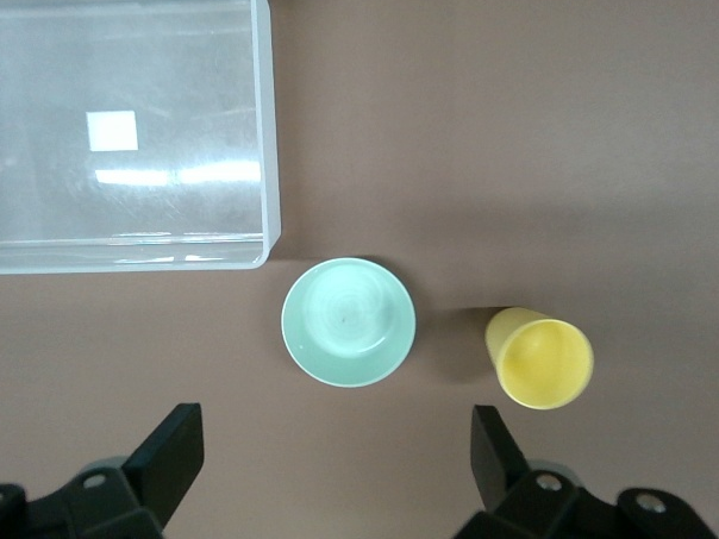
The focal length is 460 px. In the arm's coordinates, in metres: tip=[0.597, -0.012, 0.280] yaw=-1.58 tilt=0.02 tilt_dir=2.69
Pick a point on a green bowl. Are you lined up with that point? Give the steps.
Green bowl: pixel (347, 309)
Spot straight below the gripper: (358, 290)
Gap right in the picture ≈ -0.012 m
Gap up in the picture ≈ -0.020 m
Picture right, in the arm's axes = (cos(yaw), sin(yaw)) = (cos(-1.58), sin(-1.58)) = (-0.009, -1.000)
Picture up, in the arm's axes = (-sin(yaw), cos(yaw)) = (1.000, -0.009)
Move = gap right * picture right + gap up * picture up = -0.012 * (-0.009, -1.000) + (-0.020) * (1.000, -0.009) = (-0.020, 0.012) m
New position = tip + move = (0.597, -0.012) + (-0.020, 0.012) = (0.577, 0.000) m
Distance to move = sqrt((-0.020)^2 + 0.012^2) = 0.023 m
Lined up (within 0.02 m)? 0.023 >= 0.02, so no
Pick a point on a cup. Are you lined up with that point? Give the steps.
Cup: pixel (543, 359)
Spot straight below the gripper: (358, 290)
Gap right in the picture ≈ 0.175 m
Gap up in the picture ≈ -0.067 m
Picture right, in the arm's axes = (cos(yaw), sin(yaw)) = (cos(-1.58), sin(-1.58)) = (-0.009, -1.000)
Picture up, in the arm's axes = (-sin(yaw), cos(yaw)) = (1.000, -0.009)
Move = gap right * picture right + gap up * picture up = 0.175 * (-0.009, -1.000) + (-0.067) * (1.000, -0.009) = (-0.069, -0.174) m
New position = tip + move = (0.597, -0.012) + (-0.069, -0.174) = (0.528, -0.186) m
Distance to move = sqrt((-0.069)^2 + (-0.174)^2) = 0.187 m
Lined up (within 0.02 m)? 0.187 >= 0.02, so no
